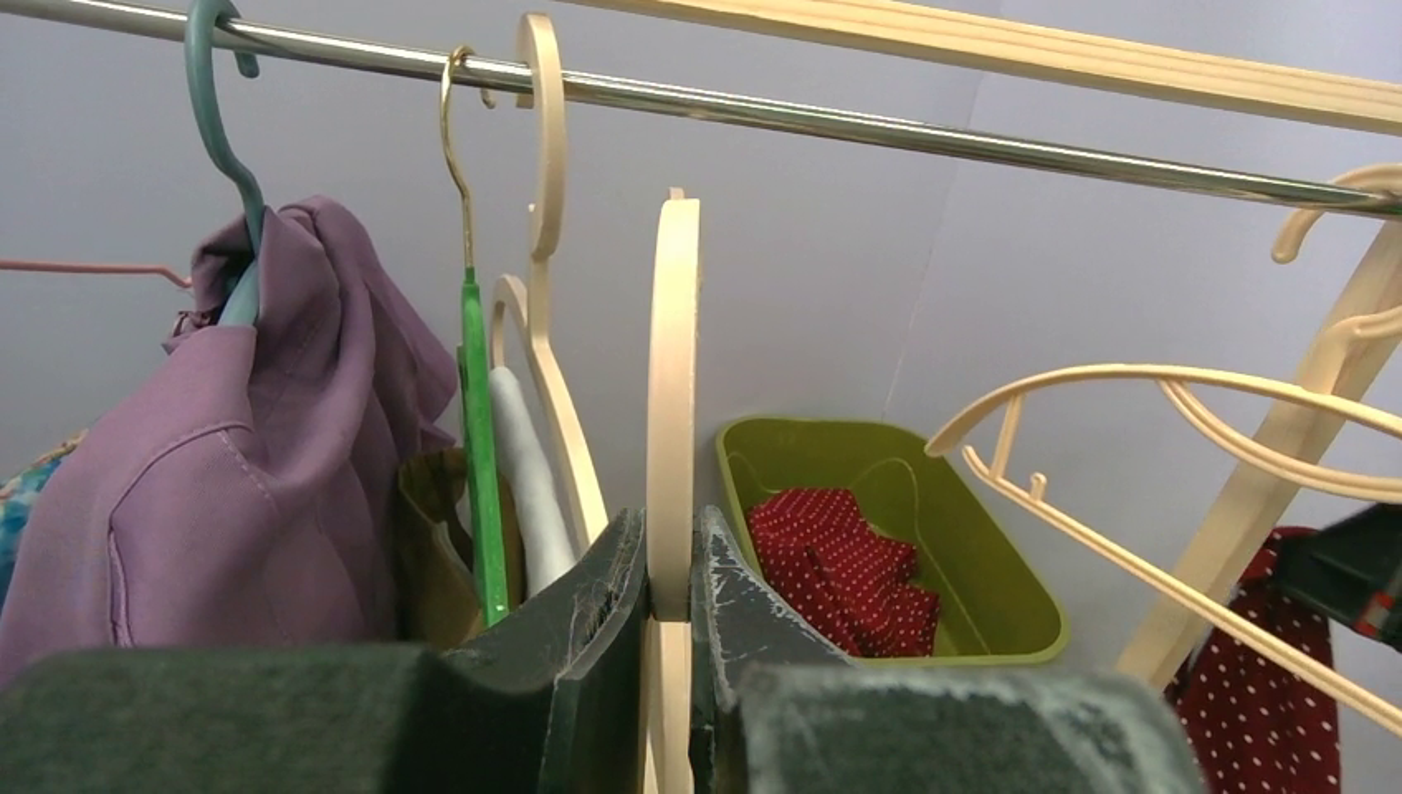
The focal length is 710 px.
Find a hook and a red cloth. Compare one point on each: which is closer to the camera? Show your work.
Hook: at (250, 191), depth ≈ 24.7 cm
Red cloth: at (830, 596), depth ≈ 62.1 cm
Depths: 24.7 < 62.1
Closer: hook
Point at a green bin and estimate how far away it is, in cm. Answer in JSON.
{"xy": [781, 454], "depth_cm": 88.4}
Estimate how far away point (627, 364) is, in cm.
74.3
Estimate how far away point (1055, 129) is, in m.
0.741
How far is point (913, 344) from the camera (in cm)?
94.4
